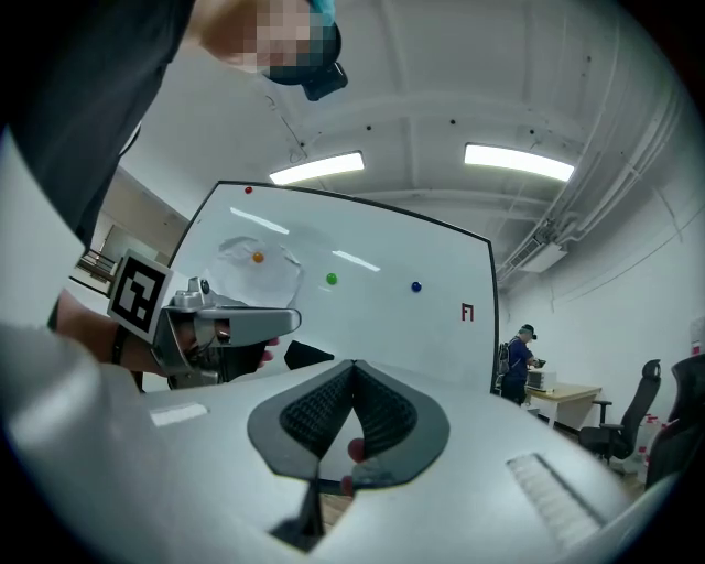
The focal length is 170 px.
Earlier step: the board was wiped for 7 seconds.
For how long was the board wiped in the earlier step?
The board was wiped for 7 seconds.
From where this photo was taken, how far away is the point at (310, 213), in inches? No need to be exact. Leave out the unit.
21
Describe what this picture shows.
A wide-angle view from a gripper shows a person close by holding another gripper device at a whiteboard with coloured round magnets, while someone in a cap stands near a desk and office chairs in the background.
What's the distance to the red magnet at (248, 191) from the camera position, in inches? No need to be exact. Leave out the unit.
21
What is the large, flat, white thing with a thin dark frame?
A whiteboard
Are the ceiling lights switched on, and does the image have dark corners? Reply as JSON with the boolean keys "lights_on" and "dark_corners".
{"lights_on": true, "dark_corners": true}
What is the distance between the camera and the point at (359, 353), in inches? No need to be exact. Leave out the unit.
16
